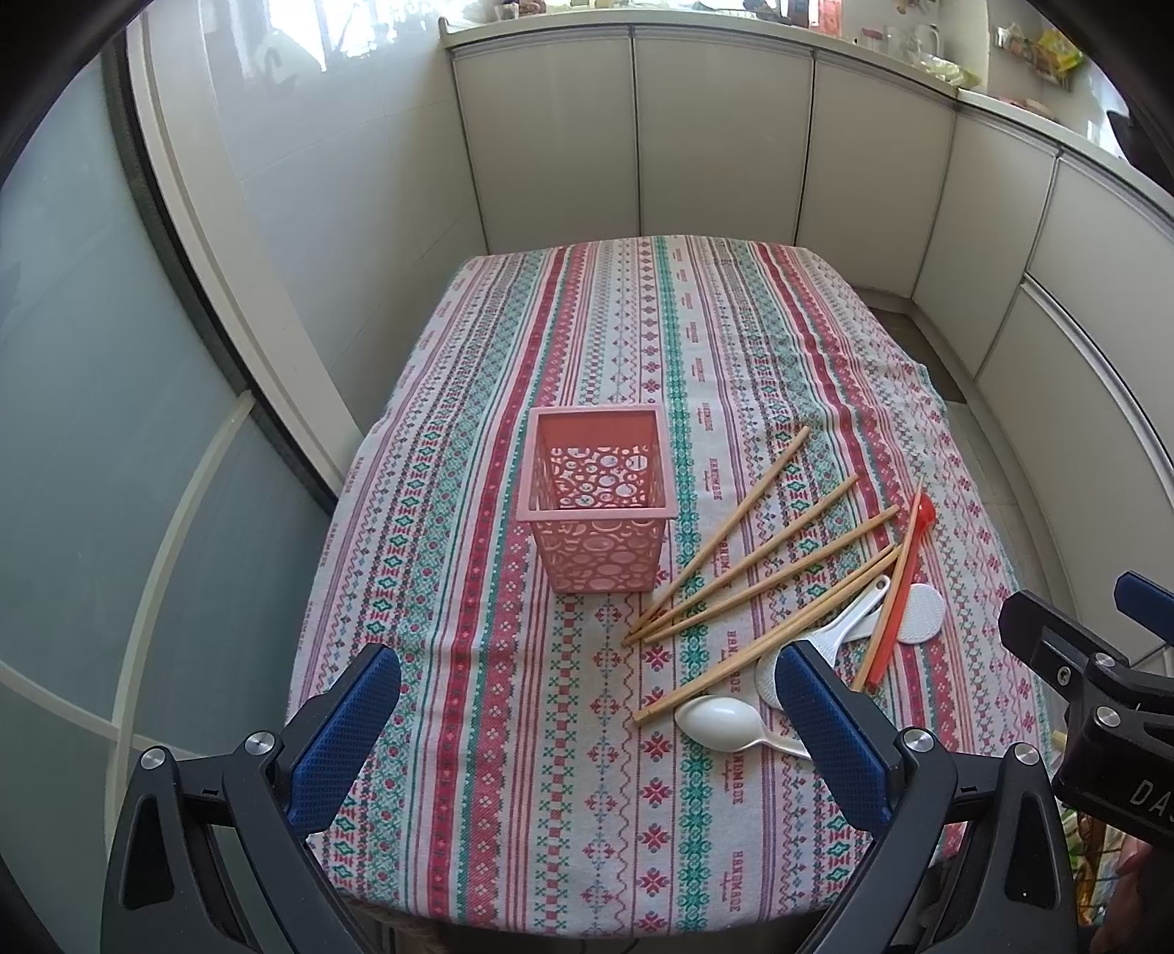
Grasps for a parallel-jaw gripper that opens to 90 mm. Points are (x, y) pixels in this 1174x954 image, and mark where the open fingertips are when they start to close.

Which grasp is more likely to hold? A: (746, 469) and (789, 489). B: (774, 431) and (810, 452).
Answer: A

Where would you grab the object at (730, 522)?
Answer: [[734, 481], [773, 509]]

